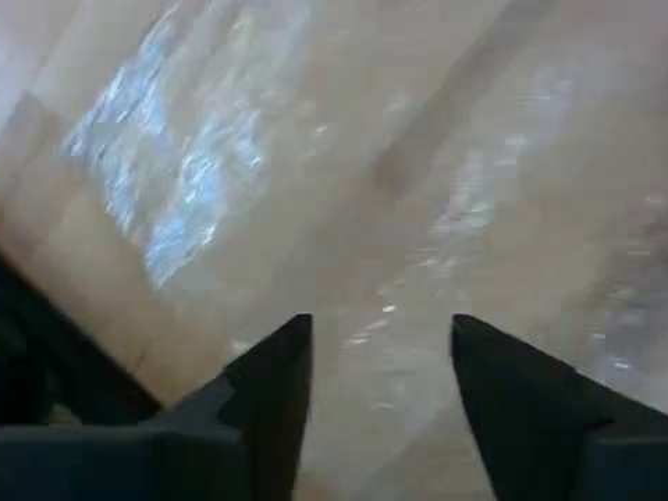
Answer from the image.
Between point (665, 150) and point (162, 156), the lens is nearest to point (665, 150).
Relative to the camera, point (288, 181) sits at a depth of 7 inches.
The distance from the camera to point (601, 86) is 6 inches.
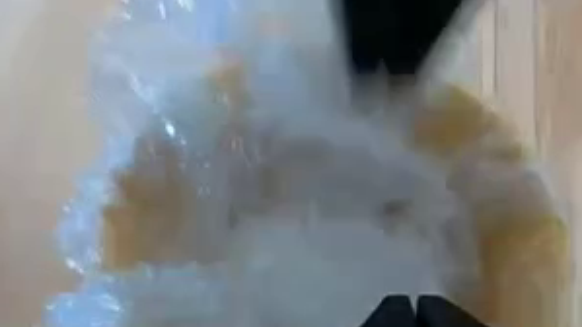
Between point (581, 111) and point (160, 326), the lens is nearest to point (160, 326).
Relative to the camera, point (135, 320) sits at a depth of 5 inches.
The distance from the camera to point (386, 222) is 6 inches.
